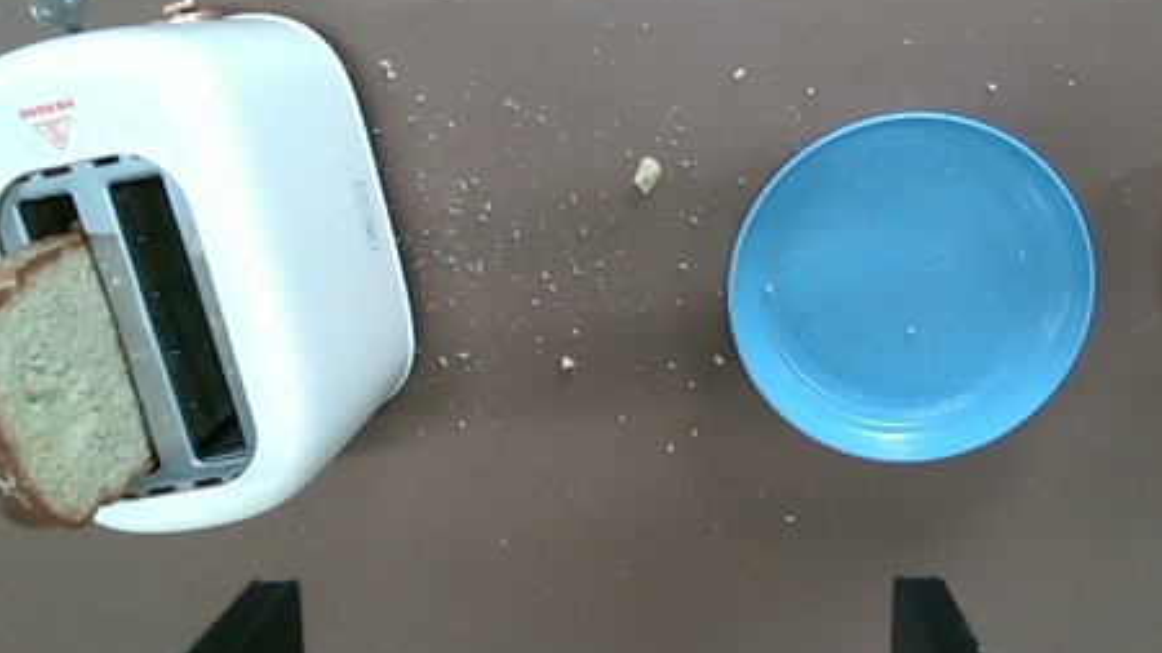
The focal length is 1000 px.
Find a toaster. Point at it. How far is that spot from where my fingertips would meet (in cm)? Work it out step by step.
Where the fingertips would meet: pixel (601, 598), depth ≈ 16.4 cm
Toaster: pixel (200, 138), depth ≈ 40.6 cm
Ahead = object depth − fingertip depth = 40.6 − 16.4 = 24.2 cm
Right of the fingertips ≈ -17.9 cm
Down from the fingertips ≈ -9.6 cm
Distance = √(ahead² + right² + down²) = √(24.2² + (-17.9)² + (-9.6)²) = 31.6 cm
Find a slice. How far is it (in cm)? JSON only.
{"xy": [40, 403], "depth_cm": 38.0}
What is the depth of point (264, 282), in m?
0.421
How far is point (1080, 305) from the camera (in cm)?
53.8
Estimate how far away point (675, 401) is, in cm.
58.7
